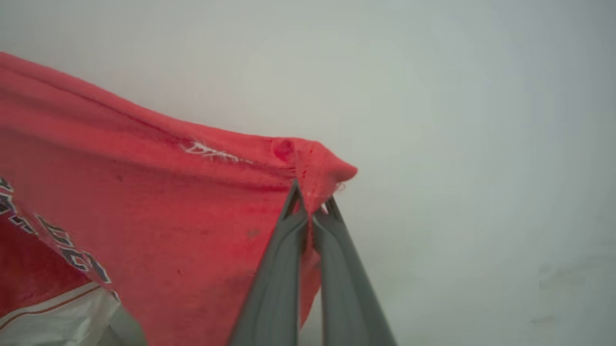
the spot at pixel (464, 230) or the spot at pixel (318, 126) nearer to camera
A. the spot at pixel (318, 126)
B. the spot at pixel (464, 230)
A
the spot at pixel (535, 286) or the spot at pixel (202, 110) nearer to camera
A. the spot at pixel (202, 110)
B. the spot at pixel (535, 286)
A
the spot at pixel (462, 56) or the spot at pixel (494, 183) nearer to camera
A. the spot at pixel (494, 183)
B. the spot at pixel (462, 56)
B
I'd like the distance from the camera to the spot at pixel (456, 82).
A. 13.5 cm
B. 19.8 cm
B
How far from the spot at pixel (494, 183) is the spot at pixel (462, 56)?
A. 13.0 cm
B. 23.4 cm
A
